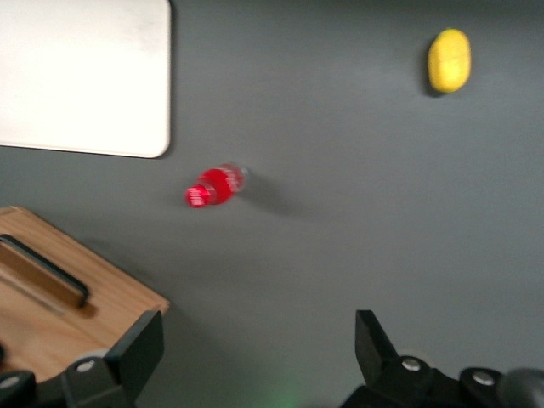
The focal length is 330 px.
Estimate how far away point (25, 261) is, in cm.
48.2
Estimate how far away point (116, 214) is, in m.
0.59
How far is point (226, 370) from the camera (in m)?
0.64
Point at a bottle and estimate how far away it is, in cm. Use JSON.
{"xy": [214, 187], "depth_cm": 41.6}
